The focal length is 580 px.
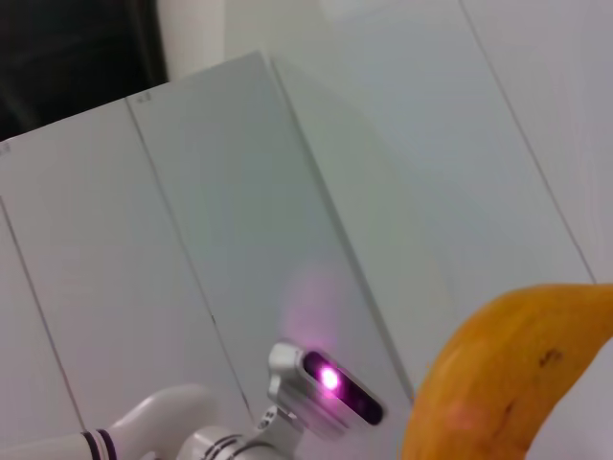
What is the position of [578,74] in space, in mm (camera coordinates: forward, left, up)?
(507, -229, 137)

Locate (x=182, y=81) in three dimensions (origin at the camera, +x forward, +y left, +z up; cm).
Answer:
(147.0, 32.9, 37.9)

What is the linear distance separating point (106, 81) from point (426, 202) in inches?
143.23

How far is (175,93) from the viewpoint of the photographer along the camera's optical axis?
1.462m

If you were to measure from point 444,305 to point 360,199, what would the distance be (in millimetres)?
310

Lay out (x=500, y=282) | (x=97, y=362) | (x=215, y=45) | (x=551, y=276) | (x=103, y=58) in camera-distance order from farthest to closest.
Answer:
(x=103, y=58)
(x=215, y=45)
(x=97, y=362)
(x=500, y=282)
(x=551, y=276)

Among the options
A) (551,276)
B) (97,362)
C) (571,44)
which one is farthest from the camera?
(97,362)

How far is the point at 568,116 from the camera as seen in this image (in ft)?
1.763

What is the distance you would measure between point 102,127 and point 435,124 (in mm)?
970

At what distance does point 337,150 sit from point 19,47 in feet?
10.380

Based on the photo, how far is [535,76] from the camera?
0.559m

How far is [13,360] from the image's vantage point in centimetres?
137.9

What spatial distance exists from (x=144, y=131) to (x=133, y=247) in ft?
0.953

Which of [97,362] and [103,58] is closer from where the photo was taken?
[97,362]

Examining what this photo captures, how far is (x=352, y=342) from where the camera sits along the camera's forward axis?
1.390 metres

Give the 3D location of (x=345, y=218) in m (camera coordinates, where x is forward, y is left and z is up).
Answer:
(1.346, -0.075, 0.033)

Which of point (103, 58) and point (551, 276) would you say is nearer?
point (551, 276)

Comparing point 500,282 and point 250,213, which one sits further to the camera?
point 250,213

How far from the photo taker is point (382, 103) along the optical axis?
0.908 m

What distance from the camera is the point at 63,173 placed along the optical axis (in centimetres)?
143.6

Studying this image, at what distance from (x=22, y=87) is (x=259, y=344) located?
3292mm

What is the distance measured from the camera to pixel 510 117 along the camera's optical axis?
2.024ft

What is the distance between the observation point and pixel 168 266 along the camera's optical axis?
4.627ft
